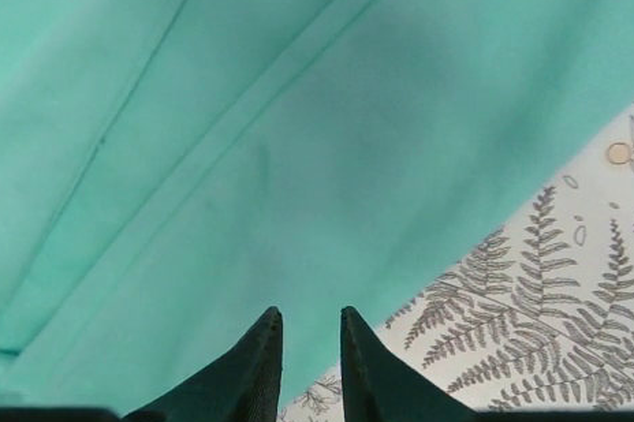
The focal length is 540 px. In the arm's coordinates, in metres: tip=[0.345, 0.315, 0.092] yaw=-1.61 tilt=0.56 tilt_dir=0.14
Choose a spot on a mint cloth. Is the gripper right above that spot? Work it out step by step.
Mint cloth: at (160, 127)
Going straight down, the gripper lands at: (332, 238)
Gap right in the image: about -0.067 m
Gap up in the image: about 0.043 m
Image right, in the arm's axes = (cos(yaw), sin(yaw)) = (cos(-1.61), sin(-1.61)) = (-0.039, -0.999)
Image up, in the arm's axes = (-sin(yaw), cos(yaw)) = (0.999, -0.039)
Move = gap right * image right + gap up * image up = -0.067 * (-0.039, -0.999) + 0.043 * (0.999, -0.039) = (0.046, 0.065) m
New position = tip + move = (0.345, 0.315) + (0.046, 0.065) = (0.391, 0.380) m
Distance to move = sqrt(0.046^2 + 0.065^2) = 0.080 m
Lined up (within 0.02 m)? 0.080 >= 0.02, so no
